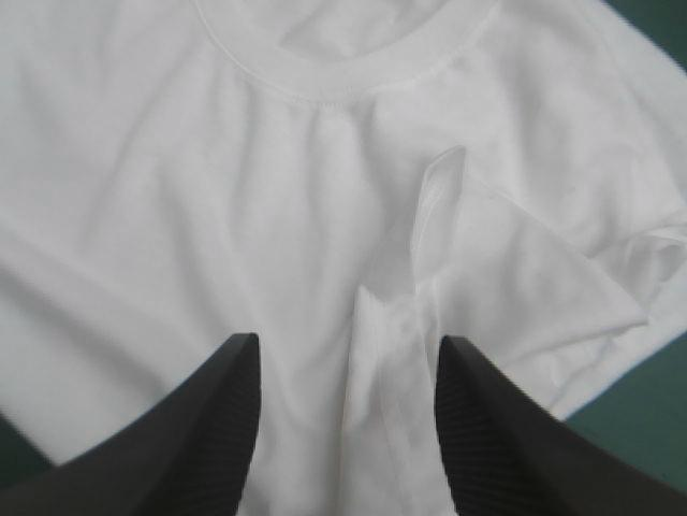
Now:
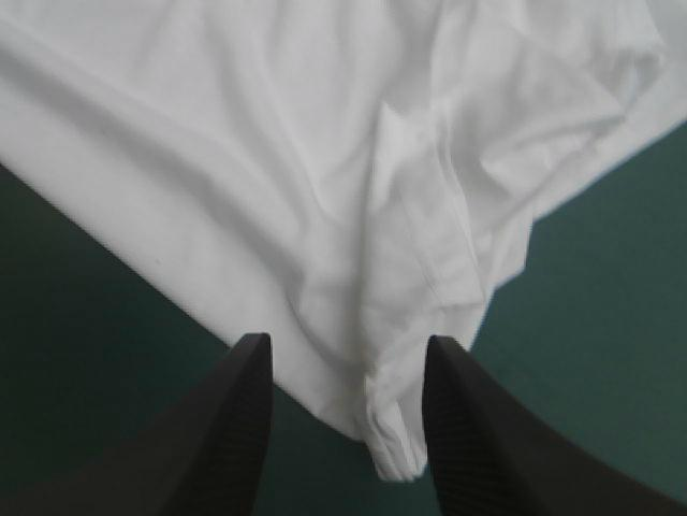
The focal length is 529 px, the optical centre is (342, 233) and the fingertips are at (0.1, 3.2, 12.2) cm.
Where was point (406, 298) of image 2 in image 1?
out of view
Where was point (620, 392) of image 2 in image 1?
out of view
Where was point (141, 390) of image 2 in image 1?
out of view
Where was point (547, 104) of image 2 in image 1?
[551, 305]
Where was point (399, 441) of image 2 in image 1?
out of view
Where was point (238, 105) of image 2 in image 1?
[195, 283]
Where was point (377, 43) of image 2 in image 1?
[353, 215]
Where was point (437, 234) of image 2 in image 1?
[425, 473]
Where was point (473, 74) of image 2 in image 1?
[463, 253]
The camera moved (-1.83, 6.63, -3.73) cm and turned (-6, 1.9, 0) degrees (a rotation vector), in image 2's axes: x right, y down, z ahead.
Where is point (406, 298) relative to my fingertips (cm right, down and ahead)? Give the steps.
Match in image 1: out of view, so can't triangulate
Estimated depth ≈ 26.6 cm
Right of the camera = (x - centre x) × depth / focal length = (406 - 342) × 26.6 / 529 = 3.2 cm
Down from the camera = (y - centre y) × depth / focal length = (298 - 233) × 26.6 / 529 = 3.3 cm
From the fingertips = (right, down, depth) - fingertips = (3.2, 3.3, 26.6) - (0.1, 3.2, 12.2) = (3.1, 0.1, 14.4) cm
Between the fingers? no
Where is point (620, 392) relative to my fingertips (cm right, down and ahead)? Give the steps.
Match in image 1: out of view, so can't triangulate
Estimated depth ≈ 25.8 cm
Right of the camera ≈ 13.4 cm
Down from the camera ≈ 7.7 cm
From the fingertips = (right, down, depth) - fingertips = (13.4, 7.7, 25.8) - (0.1, 3.2, 12.2) = (13.3, 4.5, 13.6) cm
Between the fingers? no
